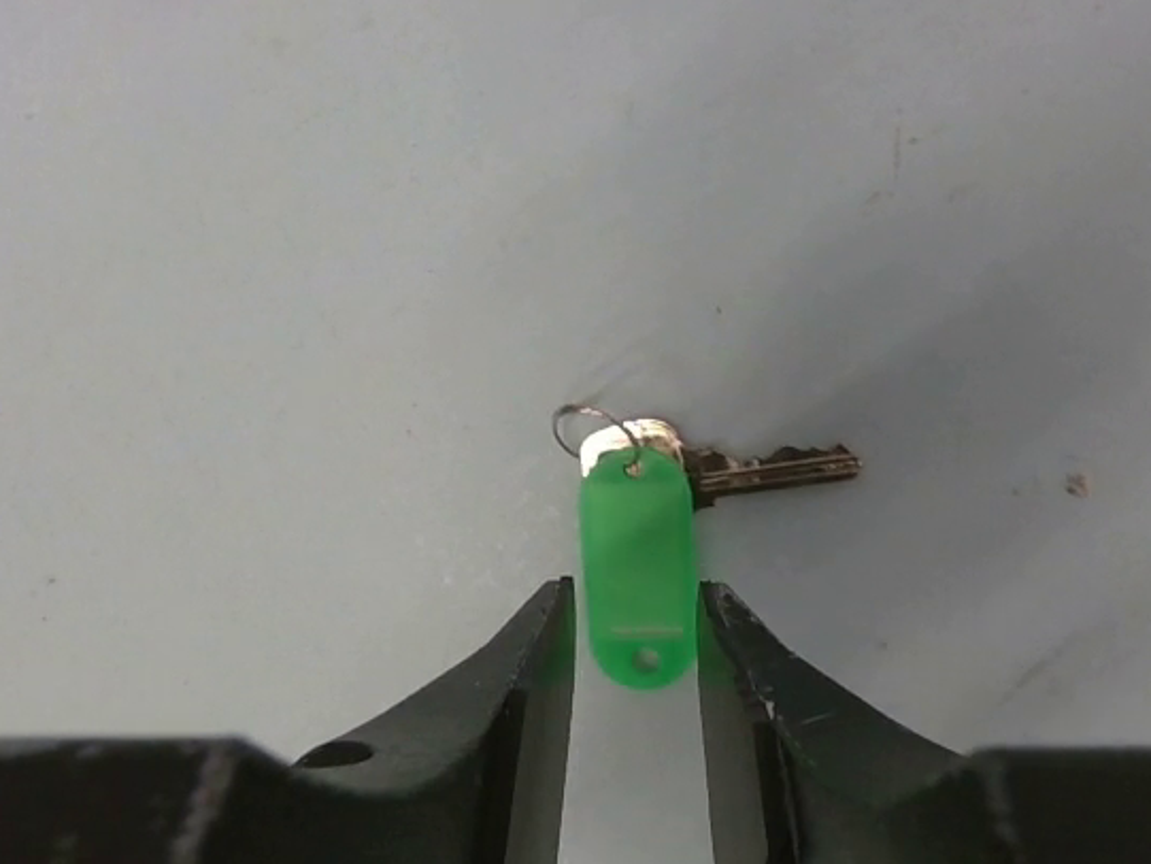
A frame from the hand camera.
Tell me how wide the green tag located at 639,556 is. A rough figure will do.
Around 2 cm.
